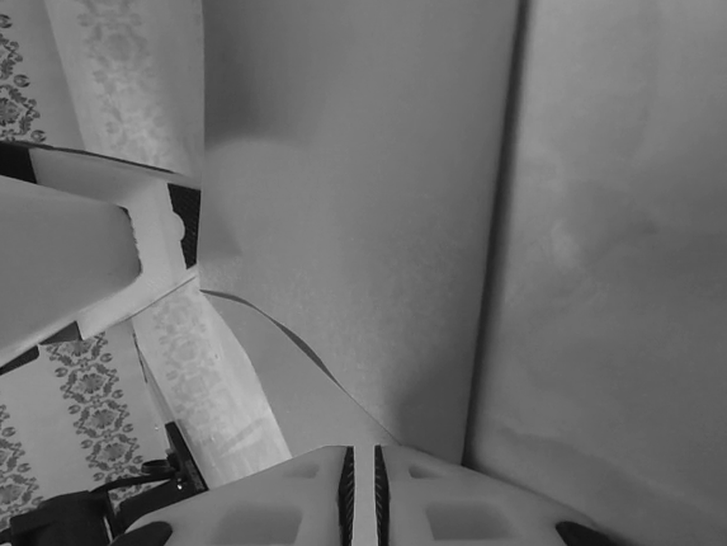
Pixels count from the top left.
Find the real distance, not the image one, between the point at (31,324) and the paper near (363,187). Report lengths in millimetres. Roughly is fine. 61 millimeters.
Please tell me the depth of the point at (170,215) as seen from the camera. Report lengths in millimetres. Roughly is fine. 138 millimeters.
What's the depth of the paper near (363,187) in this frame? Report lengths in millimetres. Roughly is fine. 81 millimeters.
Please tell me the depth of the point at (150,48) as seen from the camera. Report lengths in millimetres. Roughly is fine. 191 millimeters.
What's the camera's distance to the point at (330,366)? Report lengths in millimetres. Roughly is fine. 110 millimeters.
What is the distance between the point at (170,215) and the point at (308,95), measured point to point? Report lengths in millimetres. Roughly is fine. 69 millimeters.
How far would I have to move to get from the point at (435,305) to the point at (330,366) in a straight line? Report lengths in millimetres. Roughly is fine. 42 millimeters.
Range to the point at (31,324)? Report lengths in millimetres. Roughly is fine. 84 millimeters.
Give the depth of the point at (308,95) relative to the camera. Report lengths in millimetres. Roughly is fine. 87 millimeters.
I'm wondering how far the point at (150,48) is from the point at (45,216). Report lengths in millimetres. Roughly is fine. 134 millimeters.
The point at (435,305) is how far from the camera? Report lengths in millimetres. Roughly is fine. 75 millimeters.
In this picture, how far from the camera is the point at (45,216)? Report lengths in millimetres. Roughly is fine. 84 millimeters.
